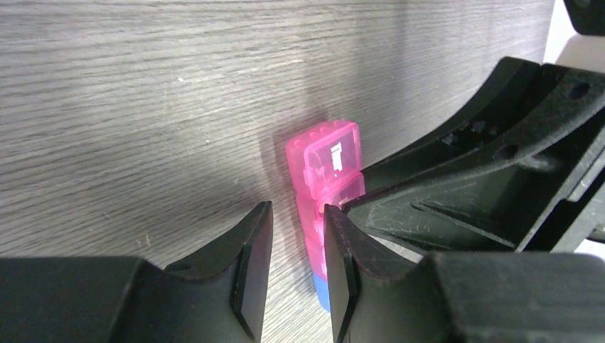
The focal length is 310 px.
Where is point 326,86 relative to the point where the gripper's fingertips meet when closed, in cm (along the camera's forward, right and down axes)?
(1.9, 1.6, -6.5)

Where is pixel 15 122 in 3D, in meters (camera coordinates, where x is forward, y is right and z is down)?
(0.086, -0.081, -0.014)

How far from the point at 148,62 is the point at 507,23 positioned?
15.52 inches

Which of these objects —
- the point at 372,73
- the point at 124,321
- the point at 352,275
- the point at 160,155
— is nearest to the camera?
the point at 124,321

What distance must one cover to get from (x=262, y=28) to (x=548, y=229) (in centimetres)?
16.0

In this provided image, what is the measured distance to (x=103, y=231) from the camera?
0.108m

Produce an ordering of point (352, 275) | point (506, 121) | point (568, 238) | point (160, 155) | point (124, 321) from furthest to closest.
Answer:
point (506, 121) → point (568, 238) → point (160, 155) → point (352, 275) → point (124, 321)

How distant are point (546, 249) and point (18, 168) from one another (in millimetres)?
207

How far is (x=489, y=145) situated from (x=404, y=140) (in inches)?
4.16

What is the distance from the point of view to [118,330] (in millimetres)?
30

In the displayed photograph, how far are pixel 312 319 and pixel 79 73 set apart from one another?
188mm

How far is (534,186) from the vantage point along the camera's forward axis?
0.445ft

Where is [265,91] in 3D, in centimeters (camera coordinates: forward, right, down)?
(14.2, -1.7, -3.7)

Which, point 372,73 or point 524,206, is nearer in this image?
point 524,206

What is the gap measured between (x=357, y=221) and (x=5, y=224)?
0.445ft

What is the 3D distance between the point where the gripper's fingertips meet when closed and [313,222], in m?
0.014

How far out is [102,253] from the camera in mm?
109

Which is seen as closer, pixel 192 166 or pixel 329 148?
pixel 192 166

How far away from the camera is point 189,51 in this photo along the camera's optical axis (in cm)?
11.5

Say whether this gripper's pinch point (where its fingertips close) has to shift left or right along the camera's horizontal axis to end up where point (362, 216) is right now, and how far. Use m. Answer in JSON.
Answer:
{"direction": "right", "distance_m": 0.034}

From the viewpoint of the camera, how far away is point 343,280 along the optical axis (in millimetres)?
78

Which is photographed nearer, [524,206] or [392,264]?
[392,264]

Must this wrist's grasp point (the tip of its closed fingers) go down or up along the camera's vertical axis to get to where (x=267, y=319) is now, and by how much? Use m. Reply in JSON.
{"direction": "down", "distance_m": 0.066}

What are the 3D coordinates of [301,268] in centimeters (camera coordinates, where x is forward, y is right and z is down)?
(18.7, -0.1, 5.8)

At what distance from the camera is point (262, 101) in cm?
14.2

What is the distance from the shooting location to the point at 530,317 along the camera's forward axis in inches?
1.20

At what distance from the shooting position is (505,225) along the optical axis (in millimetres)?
146
